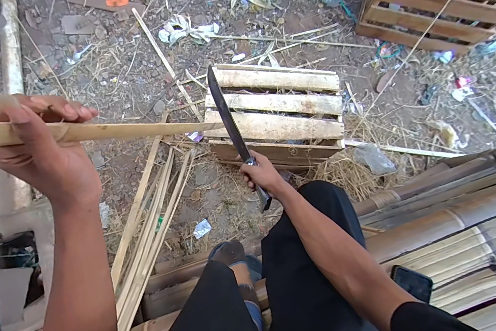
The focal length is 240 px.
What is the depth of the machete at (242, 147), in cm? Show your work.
Edges: (208, 72), (268, 207)
Real size ~ 38.3 cm
Size in pixels = sqrt((268 - 208)**2 + (207 - 72)**2) = 148 px
Distance from the camera = focal length * real size / size in pixels = 240 * 38.3 / 148 = 62.1 cm
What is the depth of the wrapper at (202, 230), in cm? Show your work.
Edges: (193, 235), (209, 223)
Real size ~ 9.9 cm
Size in pixels = sqrt((209 - 193)**2 + (235 - 223)**2) = 20 px
Distance from the camera = focal length * real size / size in pixels = 240 * 9.9 / 20 = 118.8 cm
